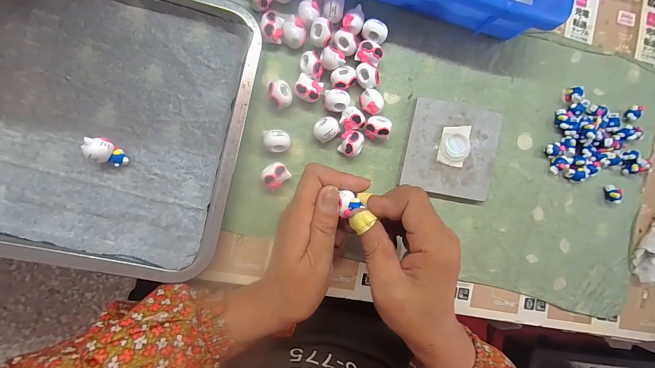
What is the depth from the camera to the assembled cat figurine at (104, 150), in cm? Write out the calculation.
Edge pixels: (80, 147), (128, 159)
Physical span across the view: about 4.4 cm
Span in the image = sqrt((128 - 80)^2 + (159 - 147)^2) = 49 px
Focal length: about 290 px
Distance = focal length * physical span / span in the image = 290 * 4.4 / 49 = 26.0 cm
